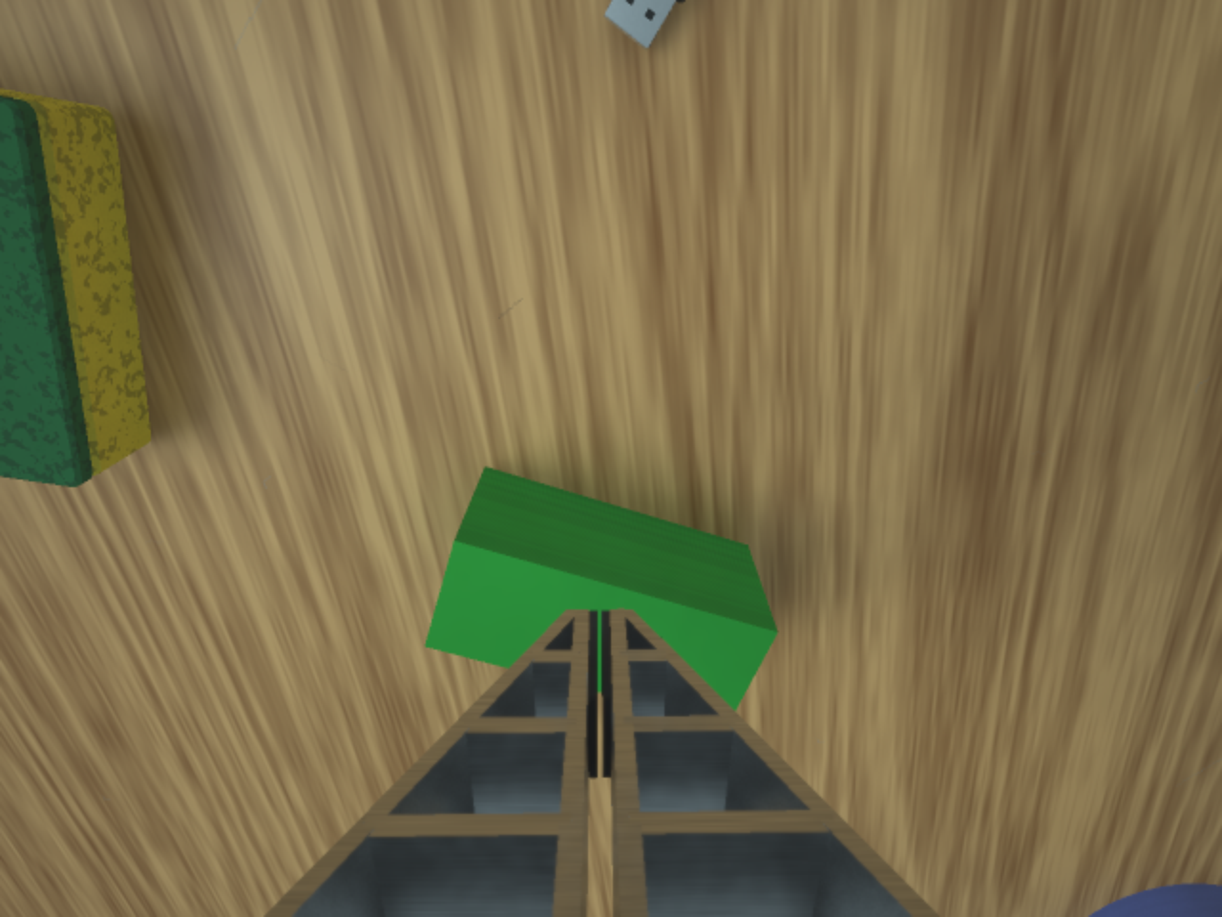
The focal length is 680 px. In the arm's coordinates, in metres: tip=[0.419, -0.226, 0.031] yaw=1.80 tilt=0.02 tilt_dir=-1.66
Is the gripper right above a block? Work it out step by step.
Block: at (596, 562)
Spot straight below the gripper: (604, 464)
Gap right in the picture ~ -0.002 m
Gap up in the picture ~ -0.013 m
Picture right, in the arm's axes = (cos(yaw), sin(yaw)) = (cos(1.80), sin(1.80)) = (-0.227, 0.974)
Picture up, in the arm's axes = (-sin(yaw), cos(yaw)) = (-0.974, -0.227)
Move = gap right * picture right + gap up * picture up = -0.002 * (-0.227, 0.974) + (-0.013) * (-0.974, -0.227) = (0.013, 0.001) m
New position = tip + move = (0.419, -0.226) + (0.013, 0.001) = (0.432, -0.225) m
Length of the move = sqrt(0.013**2 + 0.001**2) = 0.013 m
Lined up (within 0.02 m)? 0.013 < 0.02, so yes
